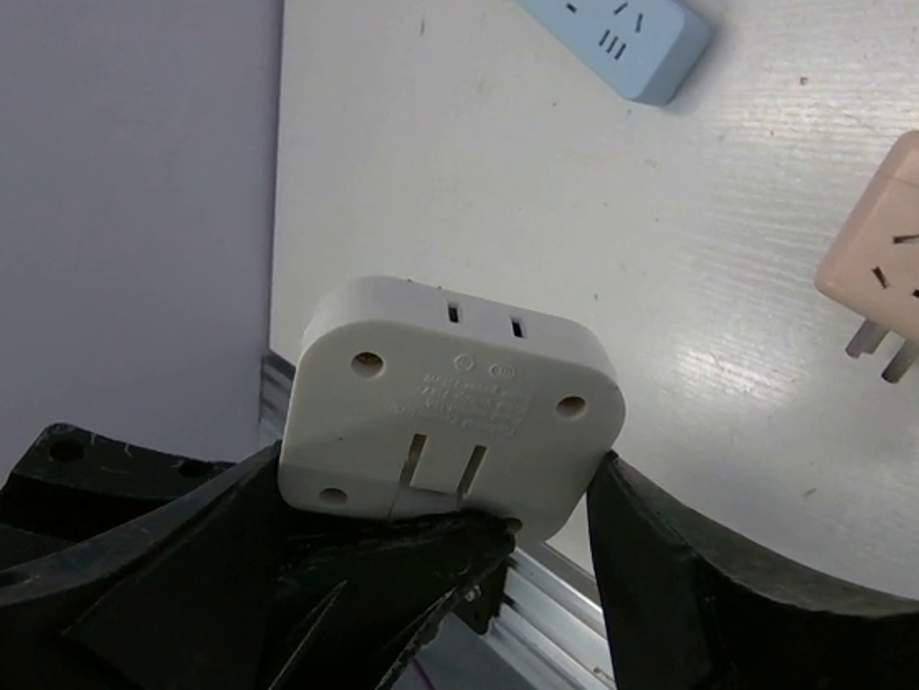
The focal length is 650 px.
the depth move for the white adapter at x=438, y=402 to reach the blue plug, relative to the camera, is farther
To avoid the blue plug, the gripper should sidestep left.
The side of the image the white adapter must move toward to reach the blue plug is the right.
